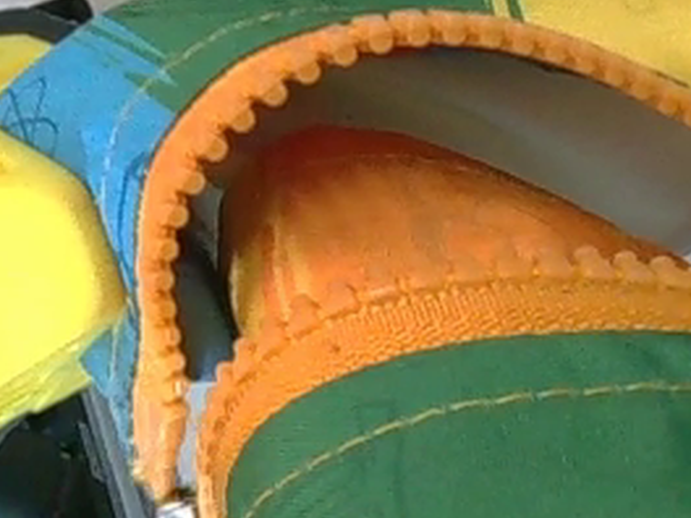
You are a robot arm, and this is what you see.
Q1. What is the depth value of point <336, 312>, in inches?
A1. 3.6 in

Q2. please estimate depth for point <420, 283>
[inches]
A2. 3.7 in

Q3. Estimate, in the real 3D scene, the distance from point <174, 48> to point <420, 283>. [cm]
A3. 3.4 cm

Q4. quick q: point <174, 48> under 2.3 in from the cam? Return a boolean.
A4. False

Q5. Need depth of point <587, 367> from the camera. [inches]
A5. 3.4 in

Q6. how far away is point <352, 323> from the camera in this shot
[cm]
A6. 9.1 cm

